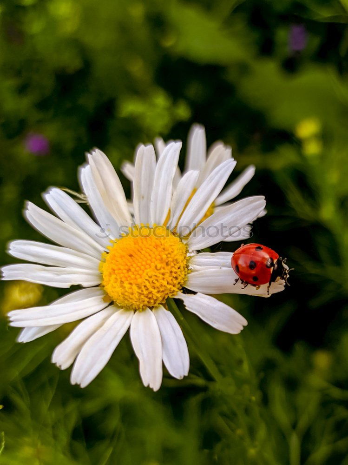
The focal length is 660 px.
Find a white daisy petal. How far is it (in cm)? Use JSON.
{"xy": [58, 311], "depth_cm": 8.2}
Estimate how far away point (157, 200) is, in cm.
8.9
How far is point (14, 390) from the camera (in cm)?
10.8
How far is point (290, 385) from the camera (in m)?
0.122
